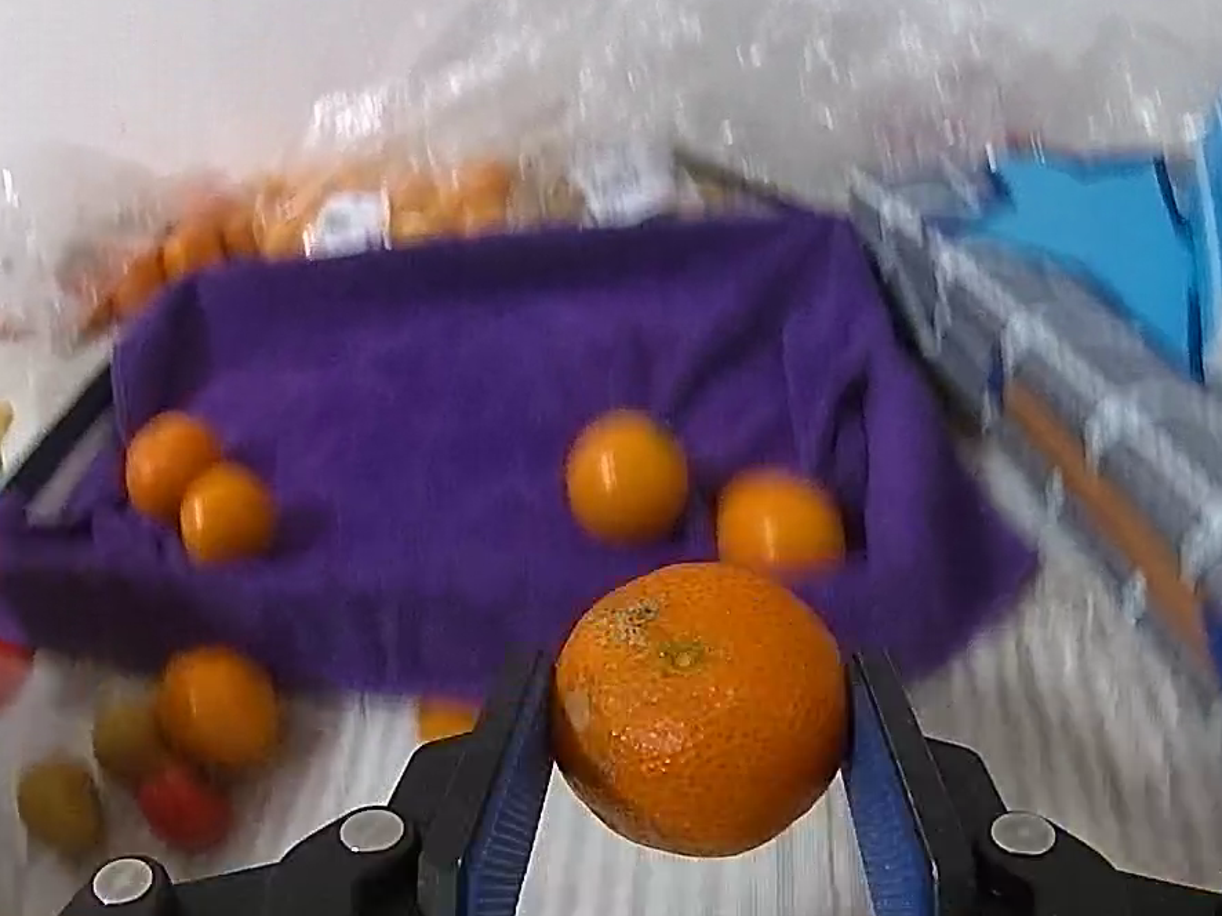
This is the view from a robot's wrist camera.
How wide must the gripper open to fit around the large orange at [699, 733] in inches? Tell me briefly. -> Something like 1.4 inches.
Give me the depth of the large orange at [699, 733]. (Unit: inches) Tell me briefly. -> 3.8 inches or so.
